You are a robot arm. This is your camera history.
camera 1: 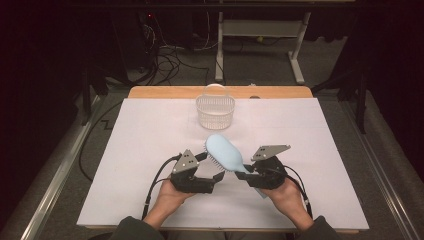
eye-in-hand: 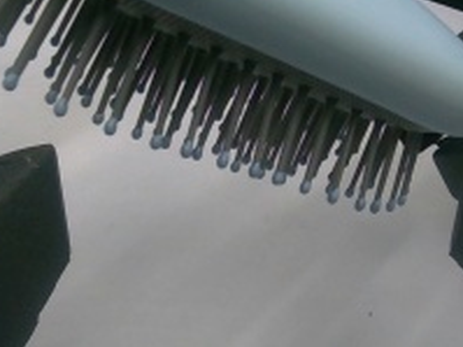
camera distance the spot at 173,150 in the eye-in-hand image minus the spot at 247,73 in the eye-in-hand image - 6.3 inches
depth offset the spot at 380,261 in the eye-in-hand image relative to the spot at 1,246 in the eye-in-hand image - 5.2 inches
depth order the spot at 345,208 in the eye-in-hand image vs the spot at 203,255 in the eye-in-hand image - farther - The spot at 345,208 in the eye-in-hand image
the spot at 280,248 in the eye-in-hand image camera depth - 8.3 inches
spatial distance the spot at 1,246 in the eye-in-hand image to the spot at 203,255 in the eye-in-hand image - 5.1 inches
